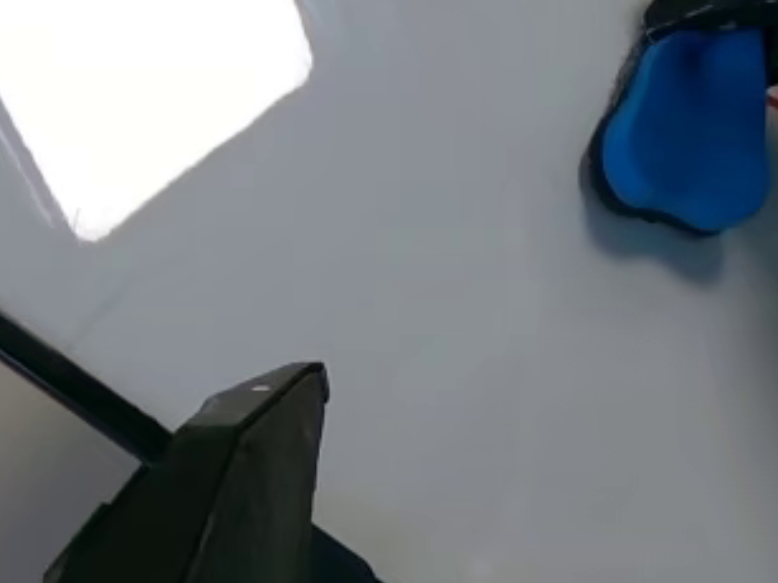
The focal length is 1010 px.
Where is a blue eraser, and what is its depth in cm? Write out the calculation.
Pixel: (685, 133)
Endpoints: (684, 34), (684, 226)
Span in pixels = 226 - 34 = 192 px
True span: about 4.1 cm
Distance from the camera = focal length * true span / span in pixels = 1010 * 4.1 / 192 = 21.6 cm
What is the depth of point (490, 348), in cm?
18.5
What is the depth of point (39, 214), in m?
0.153
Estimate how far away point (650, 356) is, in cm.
20.3
